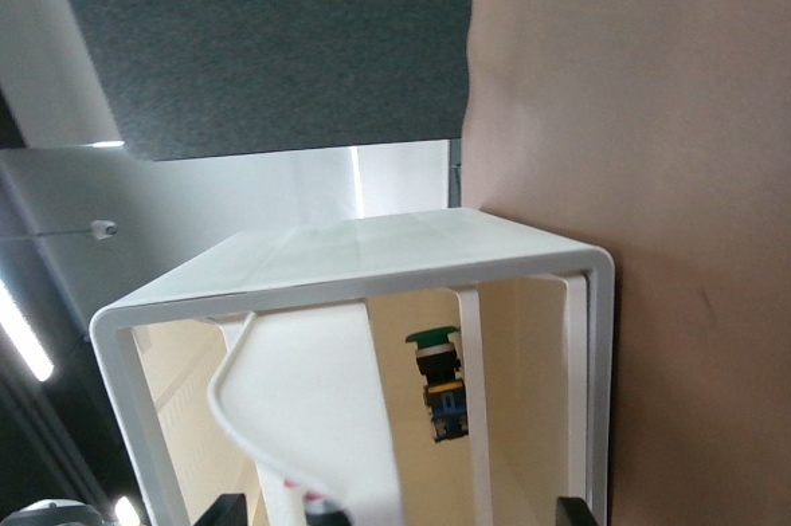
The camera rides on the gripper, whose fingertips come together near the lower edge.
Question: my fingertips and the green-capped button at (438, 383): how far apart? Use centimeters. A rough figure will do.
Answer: It measures 20 centimeters.

